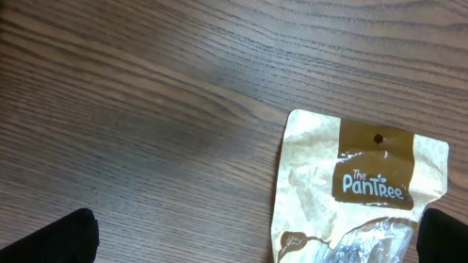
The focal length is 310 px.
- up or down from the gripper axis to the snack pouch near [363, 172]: down
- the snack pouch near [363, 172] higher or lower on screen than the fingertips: higher
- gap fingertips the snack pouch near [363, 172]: 0.188 metres
